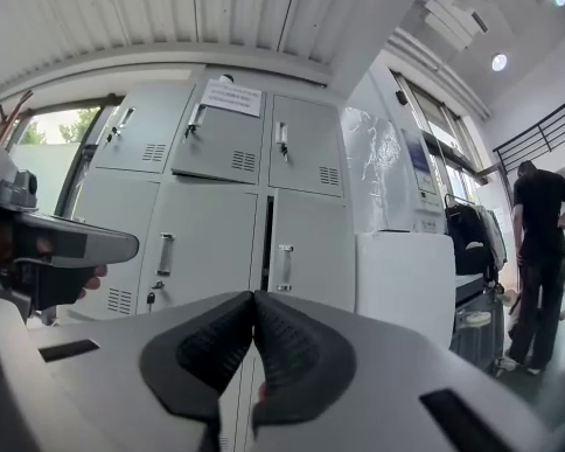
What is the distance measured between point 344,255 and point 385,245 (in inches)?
5.61

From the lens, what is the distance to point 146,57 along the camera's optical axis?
33.32 inches

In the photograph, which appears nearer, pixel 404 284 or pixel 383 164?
pixel 404 284

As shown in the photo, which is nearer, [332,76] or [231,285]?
[231,285]

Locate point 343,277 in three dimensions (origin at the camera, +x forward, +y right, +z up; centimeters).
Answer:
(53.0, 18.5, -15.5)

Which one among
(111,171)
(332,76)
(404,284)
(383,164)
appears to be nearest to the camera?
(111,171)

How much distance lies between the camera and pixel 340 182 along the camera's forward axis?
610 millimetres

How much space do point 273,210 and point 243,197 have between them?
95 mm

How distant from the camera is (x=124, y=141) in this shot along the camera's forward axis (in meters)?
0.41

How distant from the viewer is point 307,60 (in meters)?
1.29

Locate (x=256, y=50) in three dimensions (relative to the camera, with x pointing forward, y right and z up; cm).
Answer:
(112.9, -17.5, 155.9)

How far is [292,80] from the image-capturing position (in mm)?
1337

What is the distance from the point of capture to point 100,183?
36.3 cm

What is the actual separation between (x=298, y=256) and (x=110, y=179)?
61.7cm

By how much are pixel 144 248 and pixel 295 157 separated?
0.54 m

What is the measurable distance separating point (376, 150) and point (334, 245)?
0.54 m

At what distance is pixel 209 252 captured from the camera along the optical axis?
1.441 feet

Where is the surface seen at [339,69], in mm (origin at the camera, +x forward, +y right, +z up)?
(1256, 581, 1401)

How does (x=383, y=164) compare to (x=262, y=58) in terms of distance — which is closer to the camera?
(x=383, y=164)

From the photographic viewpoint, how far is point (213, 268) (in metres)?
0.44

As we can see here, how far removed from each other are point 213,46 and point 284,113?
133.7cm

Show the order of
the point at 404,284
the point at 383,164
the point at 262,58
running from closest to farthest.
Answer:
the point at 404,284, the point at 383,164, the point at 262,58

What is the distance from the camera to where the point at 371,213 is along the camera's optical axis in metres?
0.66
